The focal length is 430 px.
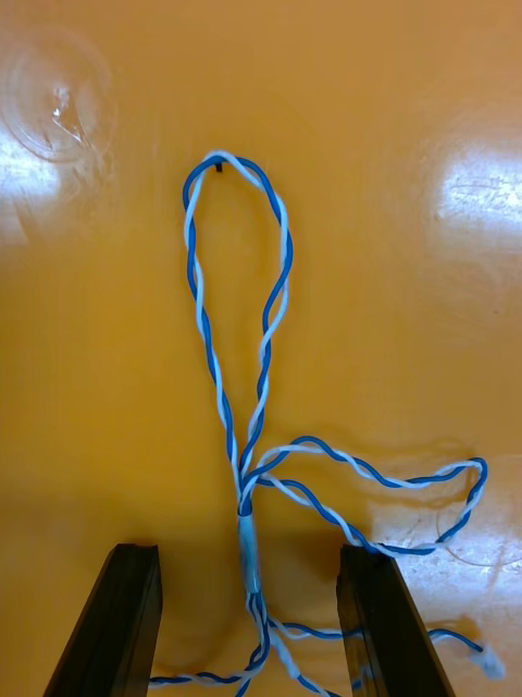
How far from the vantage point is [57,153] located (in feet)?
0.27

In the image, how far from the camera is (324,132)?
0.266 feet

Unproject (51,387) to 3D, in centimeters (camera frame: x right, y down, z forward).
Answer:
(-4.3, 0.8, 9.3)

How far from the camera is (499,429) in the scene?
97 millimetres

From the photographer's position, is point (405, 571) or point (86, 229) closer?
point (86, 229)

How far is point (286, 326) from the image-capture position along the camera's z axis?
0.09 m

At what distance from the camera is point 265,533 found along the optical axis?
104mm

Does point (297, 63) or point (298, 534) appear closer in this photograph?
point (297, 63)

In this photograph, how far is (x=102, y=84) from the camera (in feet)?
0.26

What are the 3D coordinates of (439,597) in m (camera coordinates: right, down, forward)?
(0.049, 0.065, 0.111)

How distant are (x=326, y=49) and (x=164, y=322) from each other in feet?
0.20

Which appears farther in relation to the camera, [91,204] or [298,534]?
[298,534]

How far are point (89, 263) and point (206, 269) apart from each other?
0.02 metres

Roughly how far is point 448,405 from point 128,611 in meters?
0.08

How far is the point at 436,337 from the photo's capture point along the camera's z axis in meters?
0.09

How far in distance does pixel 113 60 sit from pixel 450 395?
0.313ft

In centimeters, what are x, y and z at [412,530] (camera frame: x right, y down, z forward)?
(4.0, 4.5, 10.5)

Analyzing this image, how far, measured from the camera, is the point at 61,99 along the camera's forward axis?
0.08 metres

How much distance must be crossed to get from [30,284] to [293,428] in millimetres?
63

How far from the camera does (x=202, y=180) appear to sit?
3.28 inches
